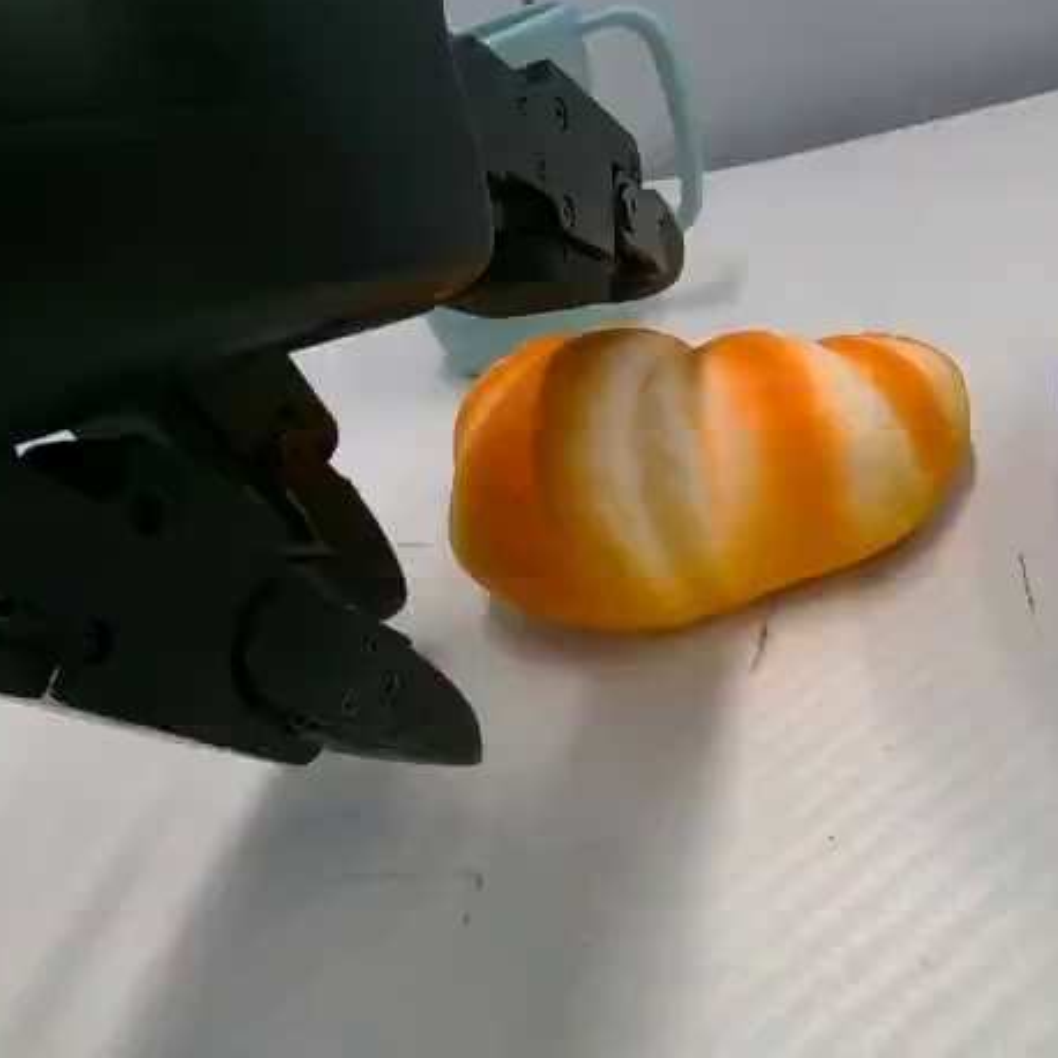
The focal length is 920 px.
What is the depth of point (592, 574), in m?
0.162
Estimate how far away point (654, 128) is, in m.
0.452
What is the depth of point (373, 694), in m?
0.120
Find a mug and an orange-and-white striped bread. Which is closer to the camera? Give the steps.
Mug: pixel (544, 31), depth ≈ 24.7 cm
Orange-and-white striped bread: pixel (652, 481), depth ≈ 15.8 cm
Compare the depths: 15.8 < 24.7
Answer: orange-and-white striped bread
